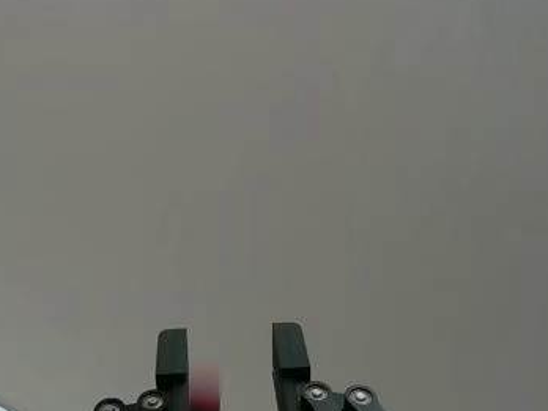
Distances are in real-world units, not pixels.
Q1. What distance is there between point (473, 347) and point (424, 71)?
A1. 14.5 centimetres

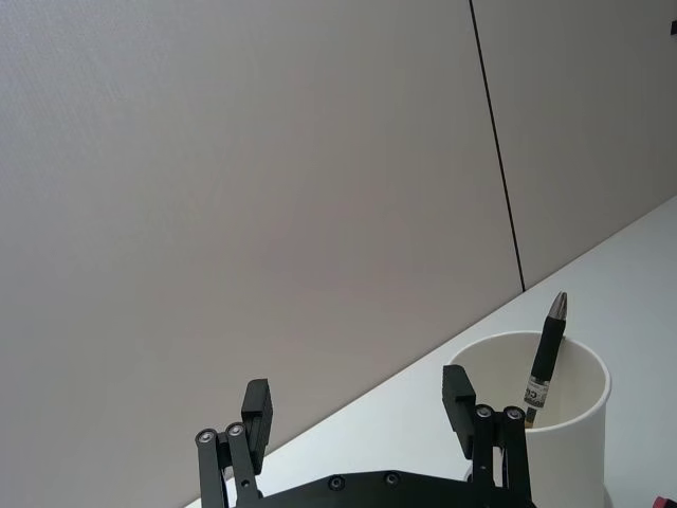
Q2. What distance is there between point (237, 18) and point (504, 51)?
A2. 30.2 centimetres

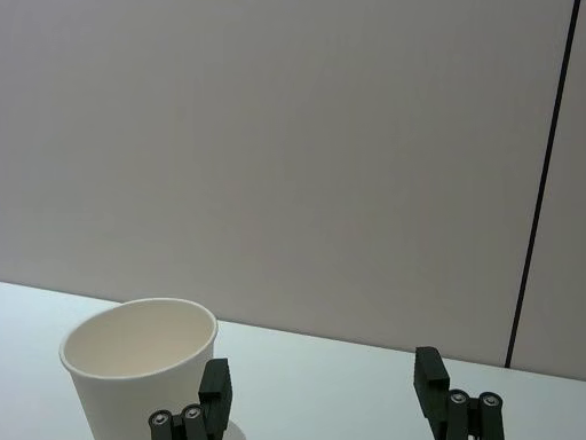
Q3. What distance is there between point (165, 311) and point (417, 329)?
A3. 24.5 centimetres

